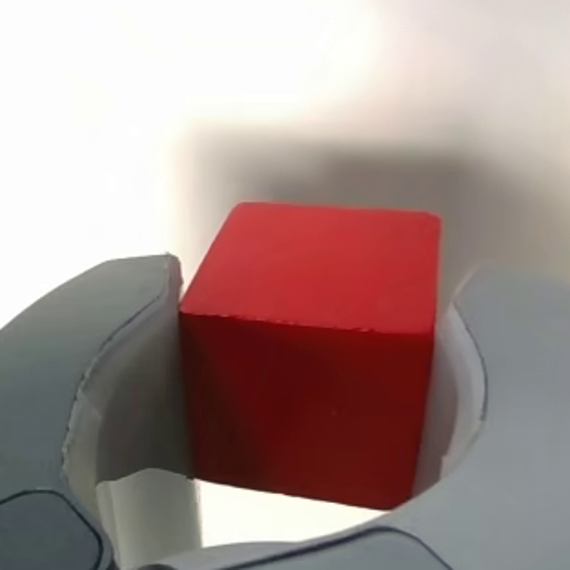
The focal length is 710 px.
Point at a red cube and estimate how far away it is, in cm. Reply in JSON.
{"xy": [308, 305], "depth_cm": 10.8}
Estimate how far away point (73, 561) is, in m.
0.067
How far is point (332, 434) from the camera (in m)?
0.111
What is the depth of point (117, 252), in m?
0.224
